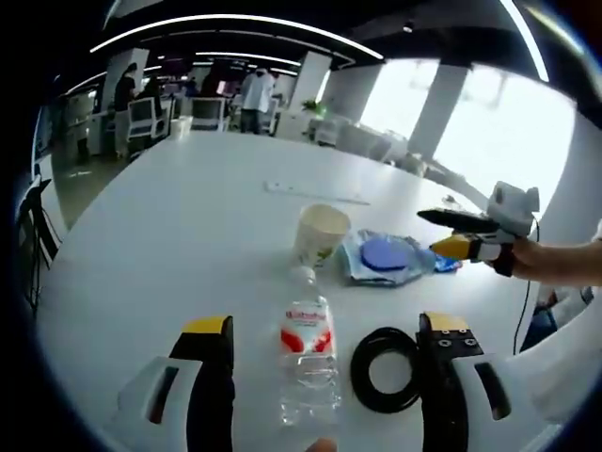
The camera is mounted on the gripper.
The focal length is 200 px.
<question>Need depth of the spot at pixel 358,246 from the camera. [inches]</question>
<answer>14.0 inches.</answer>
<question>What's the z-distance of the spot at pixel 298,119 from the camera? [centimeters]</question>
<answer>Roughly 274.2 centimeters from the viewpoint.</answer>
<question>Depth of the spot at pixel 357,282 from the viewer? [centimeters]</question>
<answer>The depth is 29.9 centimeters.</answer>
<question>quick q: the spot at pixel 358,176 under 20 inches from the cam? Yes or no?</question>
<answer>no</answer>
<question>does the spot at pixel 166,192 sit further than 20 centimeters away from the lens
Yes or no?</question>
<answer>yes</answer>
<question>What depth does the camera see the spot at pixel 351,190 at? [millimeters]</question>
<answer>598 millimeters from the camera.</answer>
